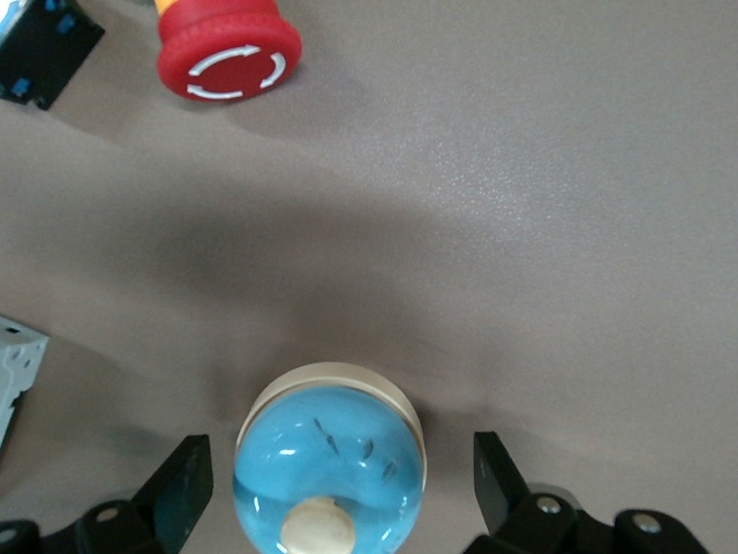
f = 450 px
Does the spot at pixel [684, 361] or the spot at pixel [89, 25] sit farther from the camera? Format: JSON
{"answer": "spot at pixel [684, 361]"}
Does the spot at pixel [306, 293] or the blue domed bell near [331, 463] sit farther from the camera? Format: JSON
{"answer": "spot at pixel [306, 293]"}
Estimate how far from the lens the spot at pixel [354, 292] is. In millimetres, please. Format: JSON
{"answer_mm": 148}
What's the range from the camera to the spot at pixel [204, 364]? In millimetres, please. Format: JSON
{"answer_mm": 151}
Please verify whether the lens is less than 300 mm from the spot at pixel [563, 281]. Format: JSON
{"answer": true}
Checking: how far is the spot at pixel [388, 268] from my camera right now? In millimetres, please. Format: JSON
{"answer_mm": 146}
